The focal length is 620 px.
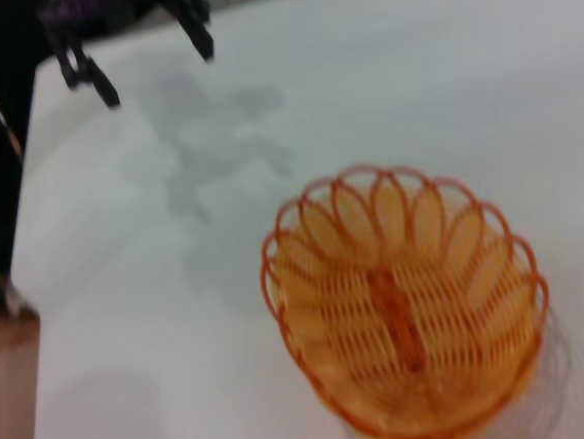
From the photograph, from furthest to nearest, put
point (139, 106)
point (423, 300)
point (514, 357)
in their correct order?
1. point (139, 106)
2. point (423, 300)
3. point (514, 357)

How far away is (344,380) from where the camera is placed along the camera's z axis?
31.0 centimetres

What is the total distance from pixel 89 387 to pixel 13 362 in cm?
118.5

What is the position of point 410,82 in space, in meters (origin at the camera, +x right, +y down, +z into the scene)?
(0.107, -0.124, 0.566)

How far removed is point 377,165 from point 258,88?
176 mm

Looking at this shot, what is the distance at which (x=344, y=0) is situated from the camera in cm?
72.7

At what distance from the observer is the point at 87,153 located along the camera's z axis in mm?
559

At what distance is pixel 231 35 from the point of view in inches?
27.62

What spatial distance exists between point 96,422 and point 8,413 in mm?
1118

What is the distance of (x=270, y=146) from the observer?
1.716ft

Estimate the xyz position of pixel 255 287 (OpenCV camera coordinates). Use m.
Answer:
(-0.024, 0.044, 0.403)

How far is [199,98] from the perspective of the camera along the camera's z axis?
1.985 feet

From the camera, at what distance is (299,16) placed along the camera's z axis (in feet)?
2.340

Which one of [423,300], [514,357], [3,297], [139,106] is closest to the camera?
[514,357]

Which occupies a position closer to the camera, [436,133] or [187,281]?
[187,281]

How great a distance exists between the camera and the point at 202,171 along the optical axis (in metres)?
0.511

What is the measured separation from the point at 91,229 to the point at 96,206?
29mm

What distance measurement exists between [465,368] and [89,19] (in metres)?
0.287

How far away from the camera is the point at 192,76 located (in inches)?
25.26

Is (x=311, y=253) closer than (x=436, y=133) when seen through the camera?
Yes

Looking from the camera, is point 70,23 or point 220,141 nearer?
point 70,23

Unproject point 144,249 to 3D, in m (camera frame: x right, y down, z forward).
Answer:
(-0.106, 0.021, 0.448)

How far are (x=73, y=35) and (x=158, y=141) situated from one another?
18.8cm
